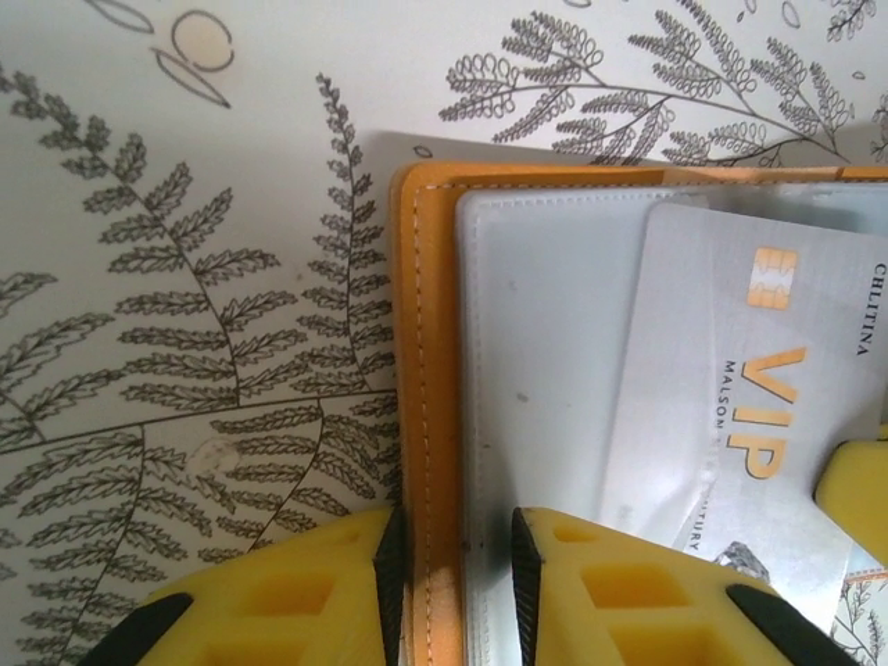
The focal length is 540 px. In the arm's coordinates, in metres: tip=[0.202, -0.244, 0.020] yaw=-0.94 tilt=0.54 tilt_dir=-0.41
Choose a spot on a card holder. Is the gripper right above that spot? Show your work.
Card holder: at (423, 348)
Spot straight below the gripper: (459, 531)
Error right in the image ≈ -0.006 m
Error up in the image ≈ 0.033 m
Image right, in the arm's axes = (cos(yaw), sin(yaw)) = (cos(-0.94), sin(-0.94)) = (0.590, -0.808)
Image up, in the arm's axes = (-sin(yaw), cos(yaw)) = (0.808, 0.590)
Move = error right × image right + error up × image up = -0.006 × (0.590, -0.808) + 0.033 × (0.808, 0.590) = (0.023, 0.024) m
Goal = tip + move = (0.202, -0.244) + (0.023, 0.024) = (0.225, -0.220) m
Length of the move = √(0.023² + 0.024²) = 0.033 m
Lined up (within 0.02 m)? 0.033 ≥ 0.02, so no
